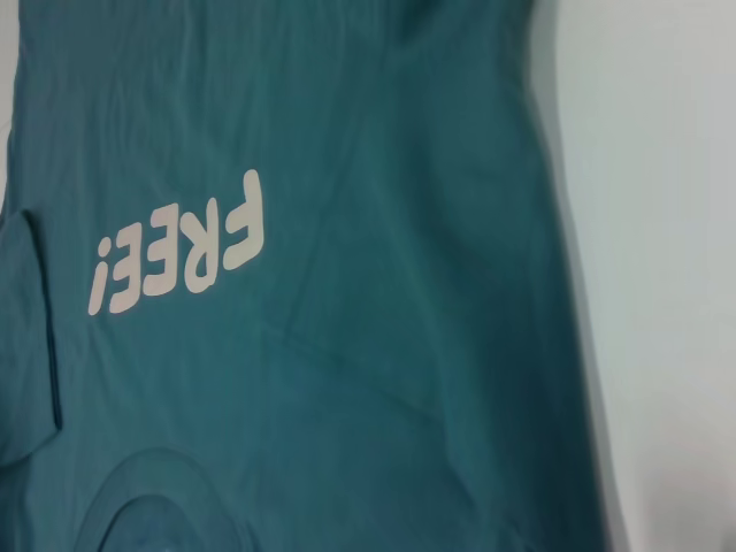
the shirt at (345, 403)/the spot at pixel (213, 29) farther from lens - the spot at pixel (213, 29)
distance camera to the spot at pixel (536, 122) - 0.248 m
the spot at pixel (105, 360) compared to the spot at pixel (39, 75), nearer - the spot at pixel (105, 360)
